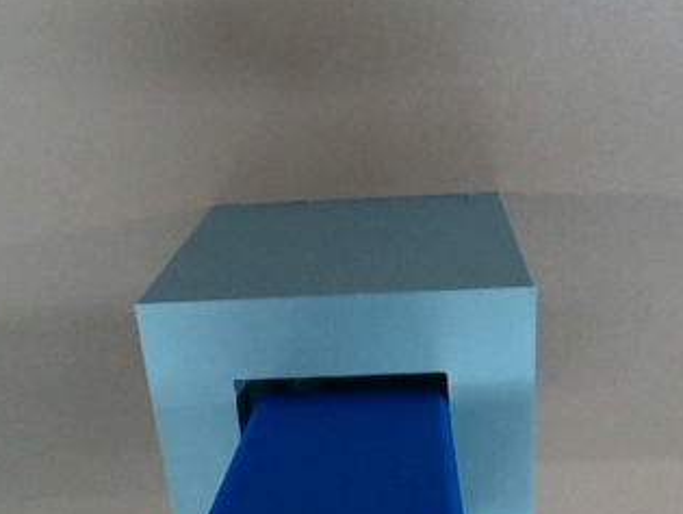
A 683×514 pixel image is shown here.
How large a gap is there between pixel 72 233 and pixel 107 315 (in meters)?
0.029

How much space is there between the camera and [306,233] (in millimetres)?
234

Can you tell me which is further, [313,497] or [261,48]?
[261,48]

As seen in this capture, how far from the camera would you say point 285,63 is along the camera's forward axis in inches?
9.84

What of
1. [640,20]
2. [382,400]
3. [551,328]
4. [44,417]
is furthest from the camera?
[44,417]

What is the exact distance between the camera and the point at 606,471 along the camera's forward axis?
0.945 ft

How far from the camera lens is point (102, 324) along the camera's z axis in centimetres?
28.3

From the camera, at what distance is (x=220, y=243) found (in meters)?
0.231

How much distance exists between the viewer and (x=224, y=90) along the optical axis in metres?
0.254

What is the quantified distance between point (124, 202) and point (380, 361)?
0.115 m

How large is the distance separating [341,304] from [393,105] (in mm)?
86

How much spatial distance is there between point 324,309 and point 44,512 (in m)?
0.181

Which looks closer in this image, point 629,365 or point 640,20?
point 640,20

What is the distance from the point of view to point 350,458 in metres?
0.162

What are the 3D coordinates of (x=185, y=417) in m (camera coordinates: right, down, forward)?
(-0.037, 0.039, 0.201)

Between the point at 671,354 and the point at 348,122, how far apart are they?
0.131 m

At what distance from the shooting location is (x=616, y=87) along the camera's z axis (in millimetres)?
244

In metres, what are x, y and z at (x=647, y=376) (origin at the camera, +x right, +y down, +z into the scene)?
(0.103, 0.040, 0.274)

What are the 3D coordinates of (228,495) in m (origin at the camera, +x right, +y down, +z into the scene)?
(-0.020, 0.043, 0.149)

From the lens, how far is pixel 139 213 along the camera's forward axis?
10.58 inches

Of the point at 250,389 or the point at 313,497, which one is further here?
the point at 250,389

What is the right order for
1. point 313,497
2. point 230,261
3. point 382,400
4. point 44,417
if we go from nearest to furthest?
point 313,497, point 382,400, point 230,261, point 44,417
